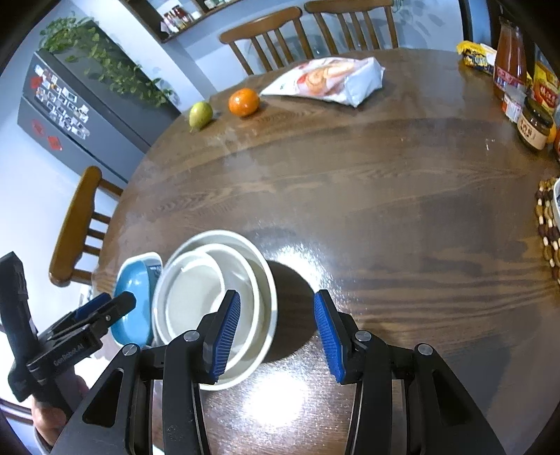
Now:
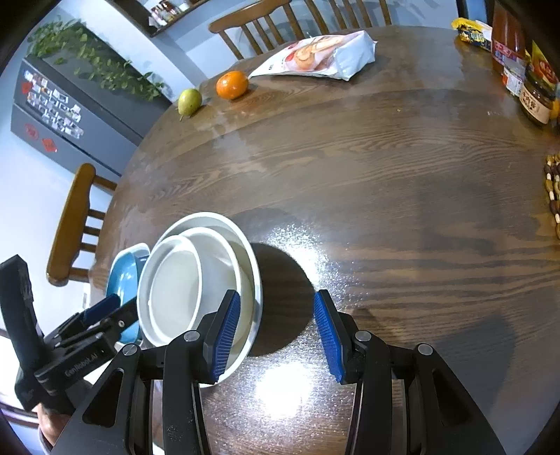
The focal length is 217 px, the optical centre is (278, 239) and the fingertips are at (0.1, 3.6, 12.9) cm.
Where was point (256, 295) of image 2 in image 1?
[272, 310]
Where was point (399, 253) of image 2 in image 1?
[395, 274]
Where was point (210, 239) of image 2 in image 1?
[226, 255]
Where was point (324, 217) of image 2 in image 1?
[329, 240]
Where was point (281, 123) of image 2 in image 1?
[291, 146]
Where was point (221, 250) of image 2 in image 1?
[238, 266]
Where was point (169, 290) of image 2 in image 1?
[188, 301]
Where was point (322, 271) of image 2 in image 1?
[327, 288]
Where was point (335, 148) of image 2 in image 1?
[342, 175]
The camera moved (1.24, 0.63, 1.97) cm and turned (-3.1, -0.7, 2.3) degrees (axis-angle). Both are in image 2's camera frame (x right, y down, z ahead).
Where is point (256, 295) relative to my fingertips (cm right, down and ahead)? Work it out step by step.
In image 1: (272, 310)
Lens distortion: small
With the camera's turn undone = (272, 310) rotated by (3.1, 0.7, -2.3) degrees = (277, 297)
Shift in x = 277 - 256 = 21 px
Pixels from centre = 277 - 278 = -1 px
Depth = (focal length * move right - pixels from centre * move ahead) / shift = (217 * 1.24 - (-1) * 1.97) / 21 = (269.08 - (-1.97)) / 21 = 271.05 / 21 = 12.9 cm
Right of the camera = (x - centre x) * depth / focal length = (256 - 278) * 12.9 / 217 = -1.3 cm
Down from the camera = (y - centre y) * depth / focal length = (295 - 239) * 12.9 / 217 = 3.3 cm
From the fingertips = (right, down, depth) - fingertips = (-1.3, 3.3, 12.9) - (0.1, 3.6, 12.9) = (-1.4, -0.3, 0.0) cm
Is that point where the fingertips would close? yes
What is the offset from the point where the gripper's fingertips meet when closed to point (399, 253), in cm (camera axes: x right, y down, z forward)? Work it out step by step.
In image 1: (395, 274)
Lens distortion: too large to triangulate
Depth by eye: about 14.7 cm
Right of the camera: about 9.3 cm
Down from the camera: about 1.0 cm
From the fingertips = (right, down, depth) - fingertips = (9.3, 1.0, 14.7) - (0.1, 3.6, 12.9) = (9.2, -2.6, 1.8) cm
Is that point where the fingertips would close? no
